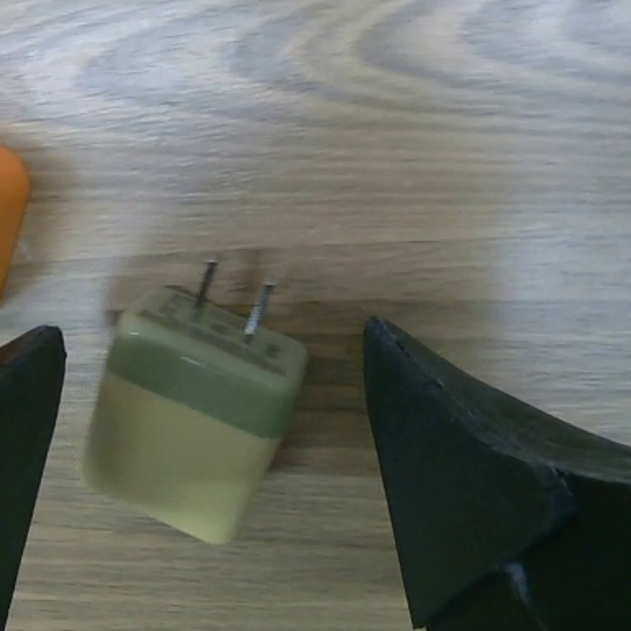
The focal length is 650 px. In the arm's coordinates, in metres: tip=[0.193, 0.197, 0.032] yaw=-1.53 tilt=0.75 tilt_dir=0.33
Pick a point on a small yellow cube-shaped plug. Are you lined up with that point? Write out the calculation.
Small yellow cube-shaped plug: at (200, 387)
Going straight down, the gripper lands at: (211, 340)
Gap right in the image ≈ 0.004 m
Gap up in the image ≈ -0.003 m
Image right, in the arm's axes = (cos(yaw), sin(yaw)) = (cos(-1.53), sin(-1.53)) = (0.041, -0.999)
Image up, in the arm's axes = (-sin(yaw), cos(yaw)) = (0.999, 0.041)
Move = gap right · image right + gap up · image up = 0.004 · (0.041, -0.999) + (-0.003) · (0.999, 0.041) = (-0.003, -0.004) m
Goal = tip + move = (0.193, 0.197) + (-0.003, -0.004) = (0.190, 0.193) m
Length of the move = √((-0.003)² + (-0.004)²) = 0.005 m
Lined up (within 0.02 m)? 0.005 < 0.02, so yes
